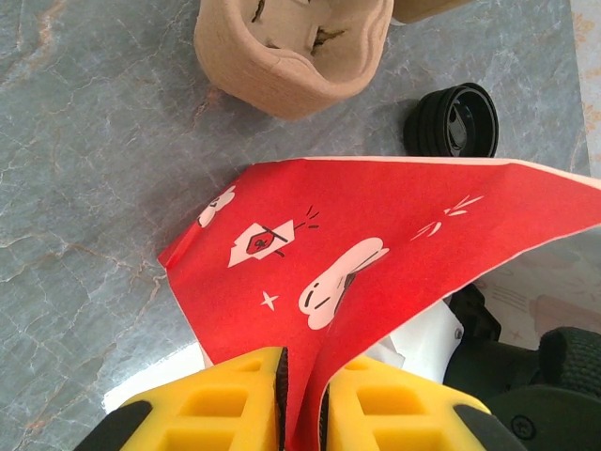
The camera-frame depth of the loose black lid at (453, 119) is 0.368 m.
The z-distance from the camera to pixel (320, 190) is 0.171 m.
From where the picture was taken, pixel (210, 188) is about 0.298 m away.
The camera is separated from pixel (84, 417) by 0.266 m.
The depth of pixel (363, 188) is 0.147 m.
